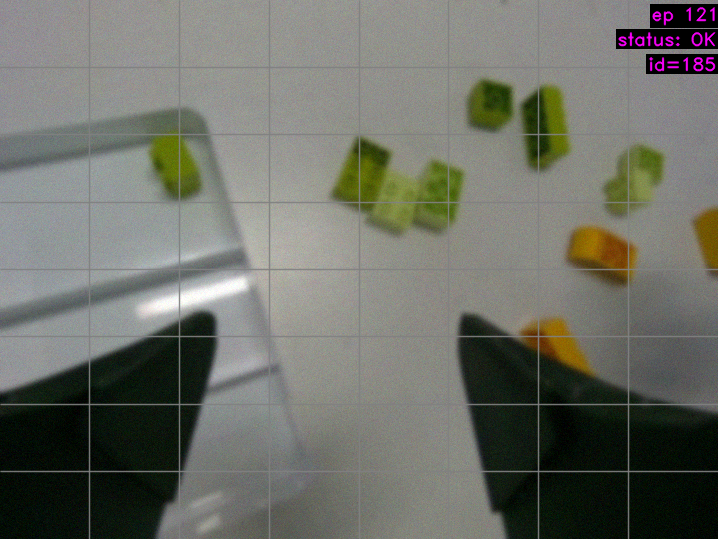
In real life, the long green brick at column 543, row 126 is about 7.0 centimeters long.
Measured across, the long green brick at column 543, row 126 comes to 3.8 centimeters.
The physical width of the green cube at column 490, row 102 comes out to 3.7 centimeters.
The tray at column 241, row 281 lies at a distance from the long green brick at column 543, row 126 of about 29.6 centimeters.
